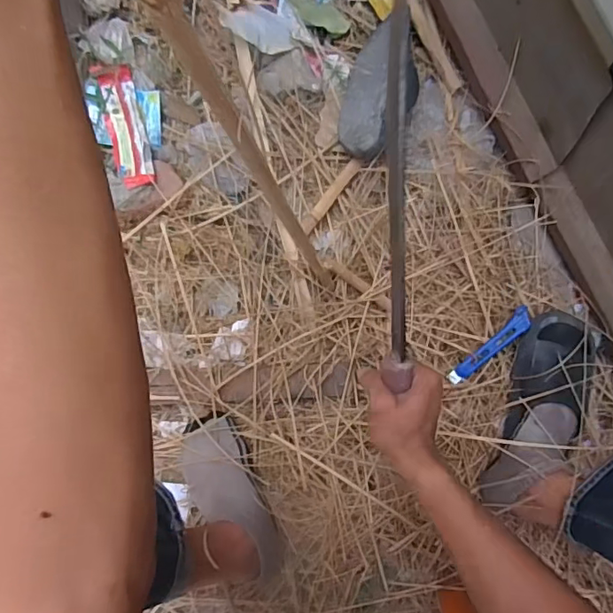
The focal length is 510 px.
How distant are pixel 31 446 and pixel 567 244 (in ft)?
2.406

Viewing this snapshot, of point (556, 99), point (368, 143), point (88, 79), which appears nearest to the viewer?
point (556, 99)

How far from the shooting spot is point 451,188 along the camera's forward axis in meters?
0.815

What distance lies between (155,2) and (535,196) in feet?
2.191

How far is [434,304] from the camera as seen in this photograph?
78.5 centimetres

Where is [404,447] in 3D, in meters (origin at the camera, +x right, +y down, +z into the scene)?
(0.095, 0.136, 0.463)

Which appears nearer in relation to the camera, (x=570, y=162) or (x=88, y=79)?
(x=570, y=162)

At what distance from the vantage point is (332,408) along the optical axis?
730mm

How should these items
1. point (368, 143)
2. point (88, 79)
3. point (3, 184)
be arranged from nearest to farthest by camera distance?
point (3, 184) < point (368, 143) < point (88, 79)

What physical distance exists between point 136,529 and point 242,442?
532 millimetres

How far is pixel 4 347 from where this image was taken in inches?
7.48

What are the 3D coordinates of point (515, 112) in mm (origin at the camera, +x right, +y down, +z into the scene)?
(316, -283, 753)

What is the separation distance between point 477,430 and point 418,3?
0.715 meters

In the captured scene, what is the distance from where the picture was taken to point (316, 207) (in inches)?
32.41

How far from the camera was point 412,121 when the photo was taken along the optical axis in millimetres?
866

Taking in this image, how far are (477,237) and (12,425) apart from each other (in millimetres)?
699

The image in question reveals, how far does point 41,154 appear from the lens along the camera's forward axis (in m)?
0.182

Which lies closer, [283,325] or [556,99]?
[556,99]

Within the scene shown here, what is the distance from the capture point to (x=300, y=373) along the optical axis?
0.770 m

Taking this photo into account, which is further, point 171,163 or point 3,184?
point 171,163

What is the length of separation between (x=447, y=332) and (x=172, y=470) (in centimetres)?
46.7

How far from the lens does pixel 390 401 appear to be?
47.6 cm

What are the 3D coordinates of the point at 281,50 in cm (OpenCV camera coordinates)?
(-3.0, -41.0, 89.2)
